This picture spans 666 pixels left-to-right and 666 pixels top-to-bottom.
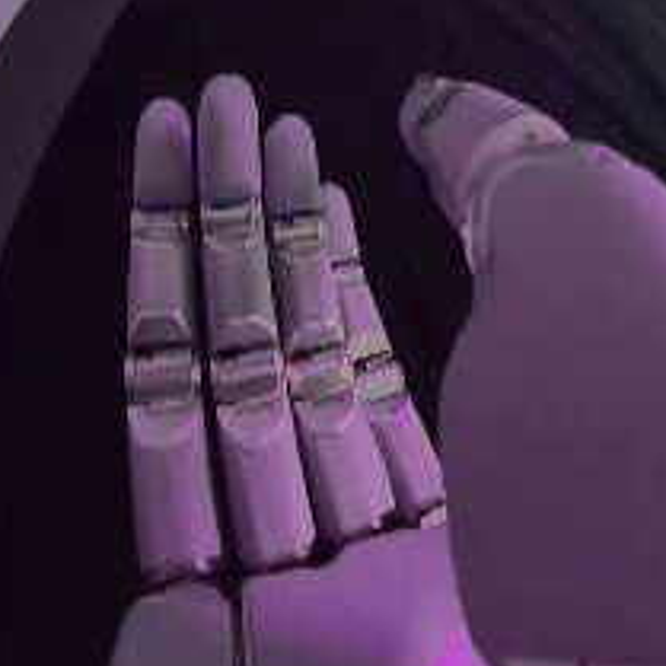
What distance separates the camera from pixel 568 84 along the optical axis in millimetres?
863

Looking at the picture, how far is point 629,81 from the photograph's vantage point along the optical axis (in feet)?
3.109

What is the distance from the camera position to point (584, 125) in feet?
2.809

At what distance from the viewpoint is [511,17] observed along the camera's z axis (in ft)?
2.741

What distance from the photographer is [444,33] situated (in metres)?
0.774

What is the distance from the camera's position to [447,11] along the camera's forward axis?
783 mm

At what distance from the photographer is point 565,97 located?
85.3 centimetres

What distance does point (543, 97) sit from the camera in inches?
32.50

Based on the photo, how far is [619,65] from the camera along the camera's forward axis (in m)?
0.941
